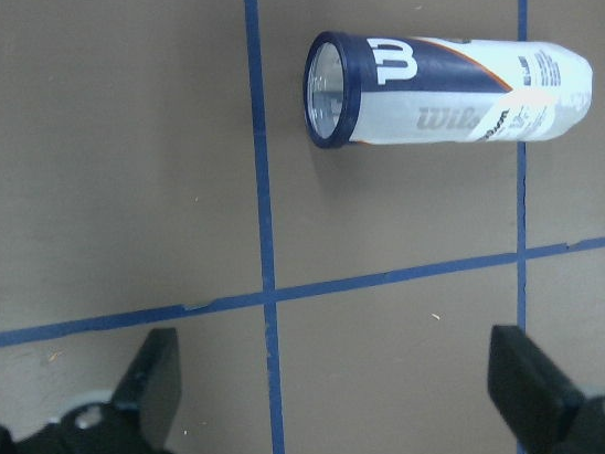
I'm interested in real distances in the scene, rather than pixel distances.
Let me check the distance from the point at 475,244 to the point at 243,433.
about 25.1 centimetres
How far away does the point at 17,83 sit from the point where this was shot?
about 32.1 centimetres
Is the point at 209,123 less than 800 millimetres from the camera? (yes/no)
yes
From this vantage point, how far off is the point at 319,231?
about 40.5 centimetres
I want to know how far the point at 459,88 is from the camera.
about 34.6 centimetres
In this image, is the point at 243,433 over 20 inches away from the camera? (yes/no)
no
